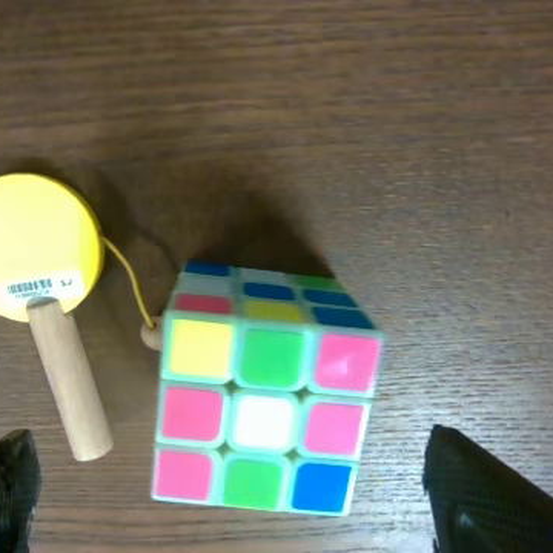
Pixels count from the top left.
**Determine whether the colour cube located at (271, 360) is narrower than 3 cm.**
no

